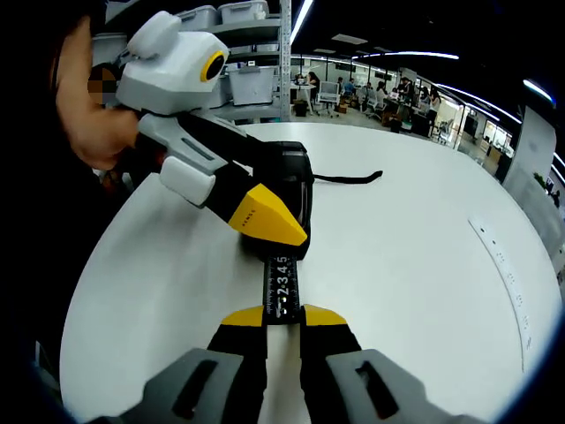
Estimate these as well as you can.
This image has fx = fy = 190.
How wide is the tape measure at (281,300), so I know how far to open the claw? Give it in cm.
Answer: Approximately 2.3 cm
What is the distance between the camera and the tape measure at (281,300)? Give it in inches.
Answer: Approximately 4.4 in
